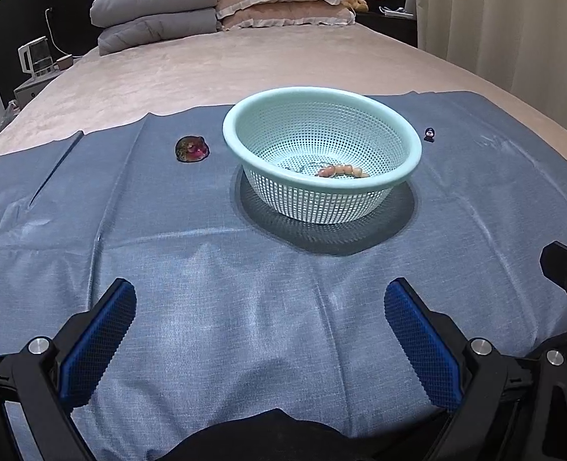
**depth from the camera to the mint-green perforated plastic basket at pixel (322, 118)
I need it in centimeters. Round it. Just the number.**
37

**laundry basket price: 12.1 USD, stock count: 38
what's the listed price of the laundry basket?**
The laundry basket is listed at 12.1 USD.

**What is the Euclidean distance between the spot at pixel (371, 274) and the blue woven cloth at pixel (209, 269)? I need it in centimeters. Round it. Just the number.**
14

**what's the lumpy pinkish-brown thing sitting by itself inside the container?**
It looks like a short, segmented piece, but I can't tell exactly what it is.

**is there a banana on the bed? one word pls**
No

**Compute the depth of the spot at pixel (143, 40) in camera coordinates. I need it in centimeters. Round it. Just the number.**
109

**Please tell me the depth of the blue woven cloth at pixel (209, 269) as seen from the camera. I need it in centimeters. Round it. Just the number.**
26

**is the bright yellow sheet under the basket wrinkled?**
The sheet is blue-grey, not yellow.

